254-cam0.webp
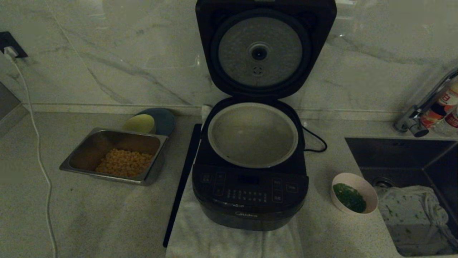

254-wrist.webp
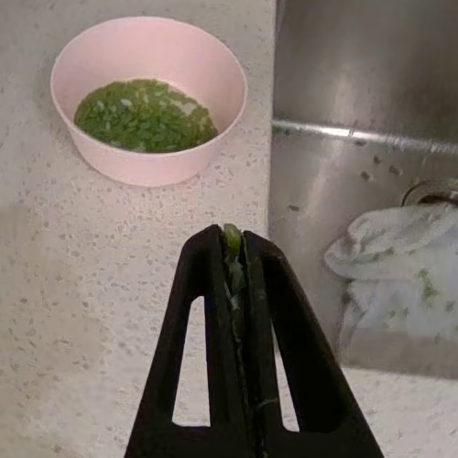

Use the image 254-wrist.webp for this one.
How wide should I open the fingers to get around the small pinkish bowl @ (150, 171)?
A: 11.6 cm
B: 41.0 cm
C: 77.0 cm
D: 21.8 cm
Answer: A
